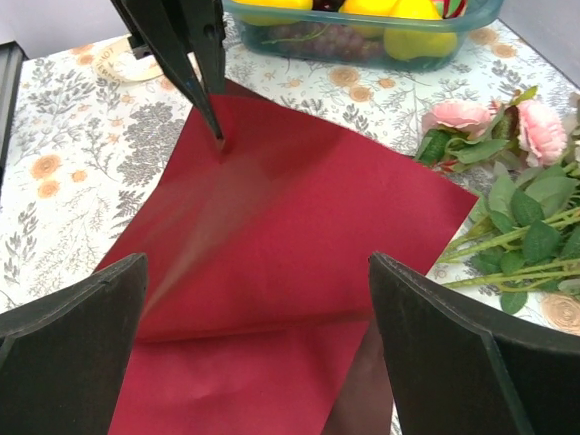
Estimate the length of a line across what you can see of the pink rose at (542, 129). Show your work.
Actual size ≈ 5.8 cm
Edge pixels: (541, 103), (545, 165)
Size in pixels = sqrt((545 - 541)^2 + (165 - 103)^2) = 62 px
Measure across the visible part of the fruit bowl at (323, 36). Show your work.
Actual size ≈ 31.3 cm
Edge pixels: (234, 19), (494, 19)
Size in pixels = 494 - 234 = 260 px
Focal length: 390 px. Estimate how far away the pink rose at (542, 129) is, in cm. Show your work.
Depth = focal length * actual size / size in pixels = 390 * 5.8 / 62 = 36.5 cm
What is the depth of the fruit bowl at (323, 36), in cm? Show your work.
Depth = focal length * actual size / size in pixels = 390 * 31.3 / 260 = 47.0 cm
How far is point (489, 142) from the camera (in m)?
0.366
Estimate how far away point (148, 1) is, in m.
0.236
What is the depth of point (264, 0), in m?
0.497
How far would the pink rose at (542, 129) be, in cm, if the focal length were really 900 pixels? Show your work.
Depth = focal length * actual size / size in pixels = 900 * 5.8 / 62 = 84.2 cm
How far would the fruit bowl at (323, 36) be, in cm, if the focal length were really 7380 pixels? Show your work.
Depth = focal length * actual size / size in pixels = 7380 * 31.3 / 260 = 888.4 cm
